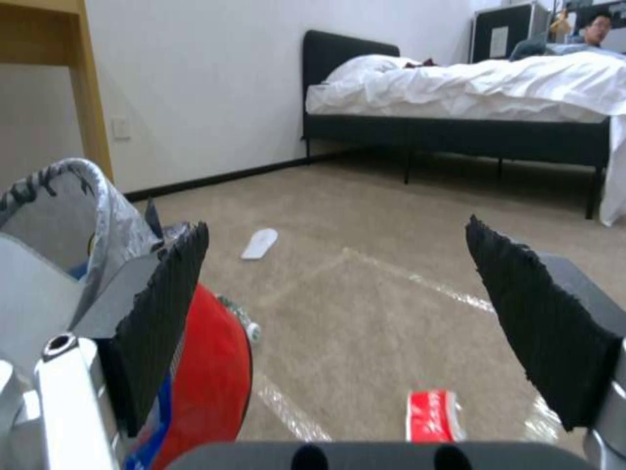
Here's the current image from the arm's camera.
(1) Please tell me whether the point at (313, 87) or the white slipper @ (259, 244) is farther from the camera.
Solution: The point at (313, 87)
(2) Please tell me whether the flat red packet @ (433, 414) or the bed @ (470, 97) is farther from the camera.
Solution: The bed
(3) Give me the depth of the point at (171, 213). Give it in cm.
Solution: 172.3cm
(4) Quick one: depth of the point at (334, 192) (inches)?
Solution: 78.6in
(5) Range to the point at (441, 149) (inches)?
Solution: 76.7in
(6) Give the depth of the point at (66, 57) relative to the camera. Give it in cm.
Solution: 148.2cm
